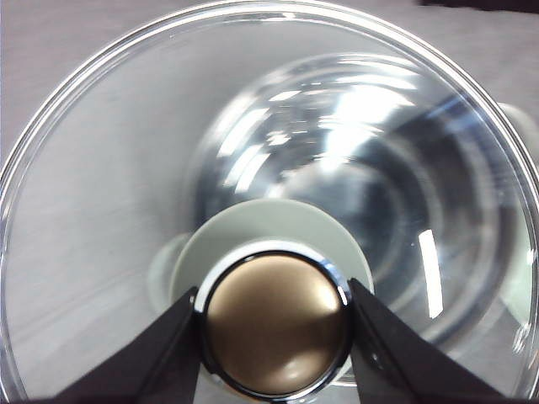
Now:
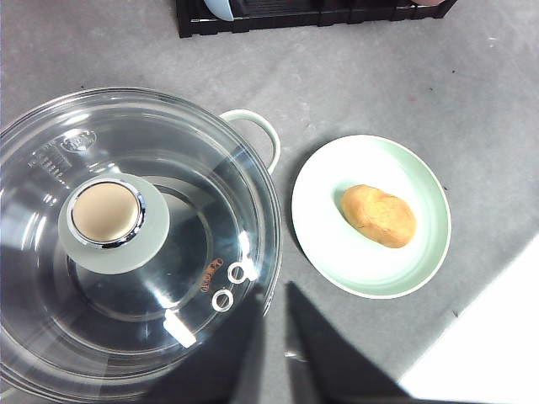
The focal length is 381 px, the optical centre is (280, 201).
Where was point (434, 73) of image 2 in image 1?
out of view
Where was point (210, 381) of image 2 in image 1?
on the gripper
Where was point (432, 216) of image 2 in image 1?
out of view
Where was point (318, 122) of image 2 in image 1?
out of view
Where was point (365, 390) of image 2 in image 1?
on the gripper
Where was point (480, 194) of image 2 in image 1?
out of view
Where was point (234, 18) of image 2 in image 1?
out of view
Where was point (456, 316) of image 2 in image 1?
out of view
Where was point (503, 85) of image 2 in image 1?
out of view
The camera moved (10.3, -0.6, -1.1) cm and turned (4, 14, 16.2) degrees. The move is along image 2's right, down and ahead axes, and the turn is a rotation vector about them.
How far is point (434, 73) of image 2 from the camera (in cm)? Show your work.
Same point in image 1: out of view, so can't triangulate
Estimated depth ≈ 57.3 cm
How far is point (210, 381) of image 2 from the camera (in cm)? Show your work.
Same point in image 1: it moves with the camera, so can't triangulate
Estimated depth ≈ 7.8 cm
